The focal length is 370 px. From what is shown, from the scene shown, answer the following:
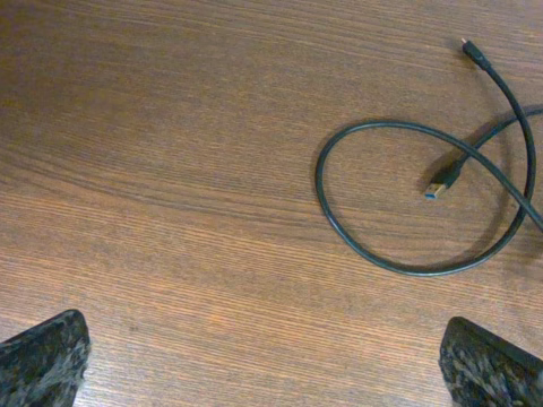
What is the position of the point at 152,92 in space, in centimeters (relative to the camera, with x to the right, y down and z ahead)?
(-10.5, -9.8, 32.2)

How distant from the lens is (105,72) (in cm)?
32.7

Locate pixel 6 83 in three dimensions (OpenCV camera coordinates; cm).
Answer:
(-23.8, -10.8, 32.7)

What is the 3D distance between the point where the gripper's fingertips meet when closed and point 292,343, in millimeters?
192

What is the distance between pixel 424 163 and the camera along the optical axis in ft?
0.992

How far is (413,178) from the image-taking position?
0.983ft

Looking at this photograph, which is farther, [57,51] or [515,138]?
[57,51]

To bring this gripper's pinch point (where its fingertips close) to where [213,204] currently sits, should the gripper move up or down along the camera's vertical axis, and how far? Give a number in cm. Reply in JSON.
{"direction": "up", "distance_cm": 3.3}

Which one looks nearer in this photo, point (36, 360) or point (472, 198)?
point (36, 360)

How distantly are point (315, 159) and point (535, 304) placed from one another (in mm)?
202

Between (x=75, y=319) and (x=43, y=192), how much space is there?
0.261m

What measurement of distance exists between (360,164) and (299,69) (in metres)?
0.101

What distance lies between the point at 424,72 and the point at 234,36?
0.172m

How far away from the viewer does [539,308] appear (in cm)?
27.5

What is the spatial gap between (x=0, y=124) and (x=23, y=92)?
0.035 meters

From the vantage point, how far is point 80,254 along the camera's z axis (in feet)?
0.956

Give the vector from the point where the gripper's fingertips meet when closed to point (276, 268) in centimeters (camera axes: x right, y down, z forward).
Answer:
(0.5, 1.7, 19.0)

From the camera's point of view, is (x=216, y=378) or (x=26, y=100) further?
(x=26, y=100)

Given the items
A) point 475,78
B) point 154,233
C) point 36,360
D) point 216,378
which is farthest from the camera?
point 475,78

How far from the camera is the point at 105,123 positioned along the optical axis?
316 mm

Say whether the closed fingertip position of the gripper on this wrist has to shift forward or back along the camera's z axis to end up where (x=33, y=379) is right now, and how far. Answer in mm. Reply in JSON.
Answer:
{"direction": "back", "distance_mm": 23}

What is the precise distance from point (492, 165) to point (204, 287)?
249mm

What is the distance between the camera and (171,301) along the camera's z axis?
11.09 inches

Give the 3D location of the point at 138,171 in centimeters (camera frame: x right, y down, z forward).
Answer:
(-11.1, -2.7, 30.6)

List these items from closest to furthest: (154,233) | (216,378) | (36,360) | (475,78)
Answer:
(36,360), (216,378), (154,233), (475,78)

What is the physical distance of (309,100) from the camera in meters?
0.317

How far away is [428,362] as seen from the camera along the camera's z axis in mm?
268
